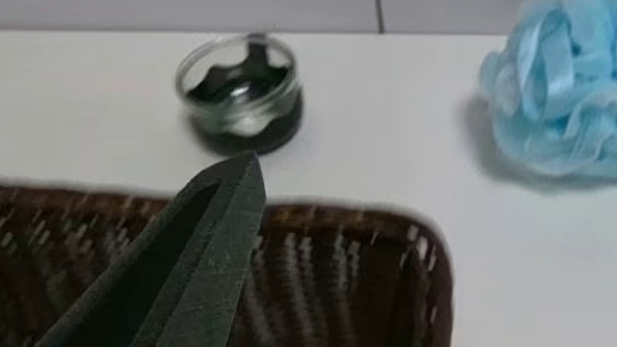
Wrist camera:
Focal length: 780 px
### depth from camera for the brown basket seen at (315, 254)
359 mm.

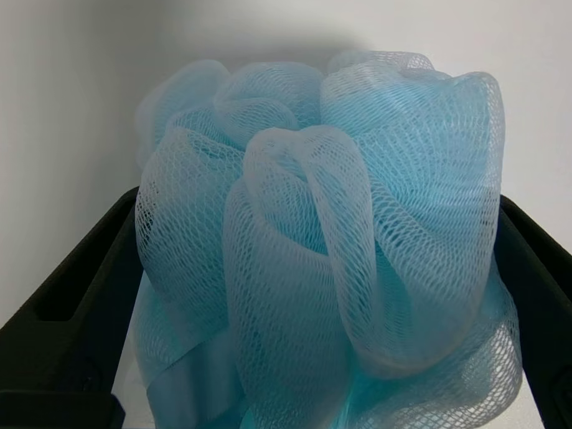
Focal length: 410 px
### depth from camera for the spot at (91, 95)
189 mm.

